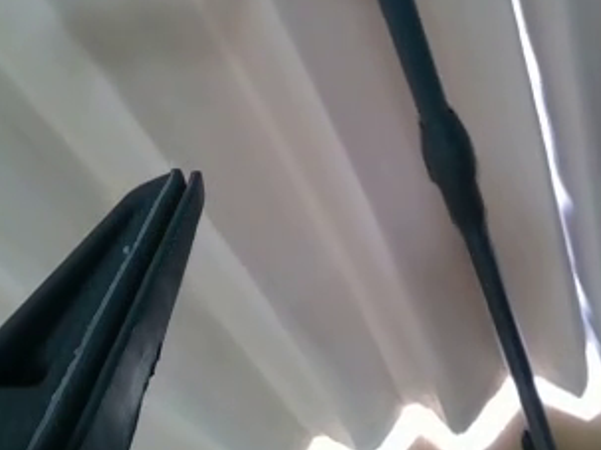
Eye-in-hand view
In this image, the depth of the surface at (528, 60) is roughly 62.5cm.
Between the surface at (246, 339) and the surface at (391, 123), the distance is 42.6cm.
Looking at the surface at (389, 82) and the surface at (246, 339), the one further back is the surface at (246, 339).
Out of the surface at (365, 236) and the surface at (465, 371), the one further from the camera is the surface at (465, 371).
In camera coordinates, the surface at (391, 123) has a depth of 69.4cm.
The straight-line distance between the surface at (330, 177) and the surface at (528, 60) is 25.0cm.
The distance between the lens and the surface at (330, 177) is 73.4cm.
